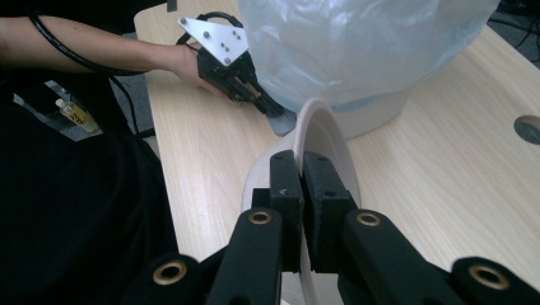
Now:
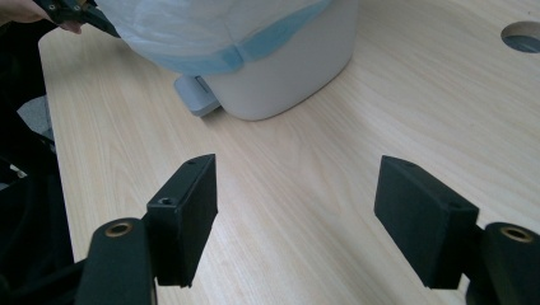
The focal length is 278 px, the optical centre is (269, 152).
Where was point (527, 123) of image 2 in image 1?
[511, 196]
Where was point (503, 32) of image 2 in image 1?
[517, 120]
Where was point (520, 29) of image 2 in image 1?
[530, 120]
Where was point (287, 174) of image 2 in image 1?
hidden
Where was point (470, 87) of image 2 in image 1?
[480, 158]
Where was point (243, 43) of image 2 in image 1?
[340, 105]
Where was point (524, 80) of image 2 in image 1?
[519, 163]
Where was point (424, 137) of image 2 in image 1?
[438, 187]
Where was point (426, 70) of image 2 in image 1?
[452, 136]
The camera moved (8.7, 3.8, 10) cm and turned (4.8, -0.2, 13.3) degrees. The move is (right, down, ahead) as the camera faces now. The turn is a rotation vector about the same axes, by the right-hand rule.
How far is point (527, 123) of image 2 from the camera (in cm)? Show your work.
Match in image 1: (511, 196)
Lens distortion: small
With the camera's turn undone = (511, 196) rotated by (-4.8, 0.2, -13.3) degrees = (521, 162)
Disparity in y = 162 - 123 = 39 px
Pixels from centre = 162 - 152 = 10 px
Depth = (focal length * move down - pixels from centre * move ahead) / disparity = (278 * 3.8 - 10 * 10) / 39 = (1056.4 - 100) / 39 = 956.4 / 39 = 24.5 cm
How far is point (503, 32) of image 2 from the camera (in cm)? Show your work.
Match in image 1: (517, 120)
Lens distortion: small
With the camera's turn undone = (517, 120) rotated by (-4.8, 0.2, -13.3) degrees = (504, 88)
Disparity in y = 88 - 32 = 56 px
Pixels from centre = 88 - 152 = -64 px
Depth = (focal length * move down - pixels from centre * move ahead) / disparity = (278 * 3.8 - (-64) * 10) / 56 = (1056.4 - (-640)) / 56 = 1696.4 / 56 = 30.3 cm
